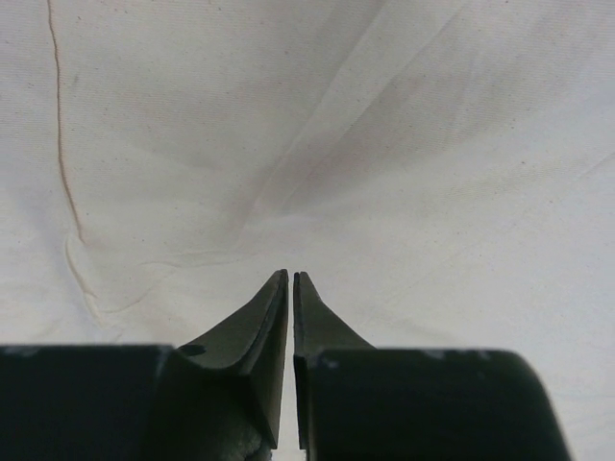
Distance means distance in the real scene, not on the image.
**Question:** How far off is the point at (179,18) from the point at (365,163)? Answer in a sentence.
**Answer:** I get 8.5 cm.

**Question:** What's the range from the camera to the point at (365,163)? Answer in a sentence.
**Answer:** It's roughly 15.6 cm from the lens.

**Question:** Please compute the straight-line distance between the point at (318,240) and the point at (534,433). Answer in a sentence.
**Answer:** The distance is about 15.7 cm.

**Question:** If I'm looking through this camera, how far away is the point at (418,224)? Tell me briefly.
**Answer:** Looks like 17.8 cm.

